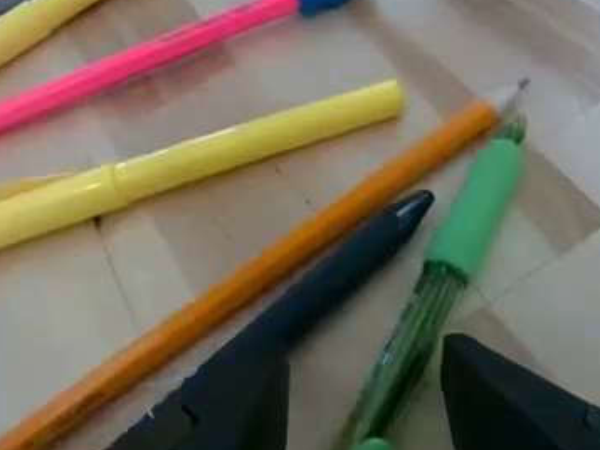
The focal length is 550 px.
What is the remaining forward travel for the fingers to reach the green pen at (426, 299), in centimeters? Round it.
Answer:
1 centimeter along the approach axis.
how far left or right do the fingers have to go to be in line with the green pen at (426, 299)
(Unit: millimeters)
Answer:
It comes to 12 millimeters right.
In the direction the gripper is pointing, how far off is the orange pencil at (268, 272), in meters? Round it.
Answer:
0.02 meters along the approach axis.
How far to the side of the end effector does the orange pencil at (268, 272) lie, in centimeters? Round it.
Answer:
I'd say 2 centimeters left.
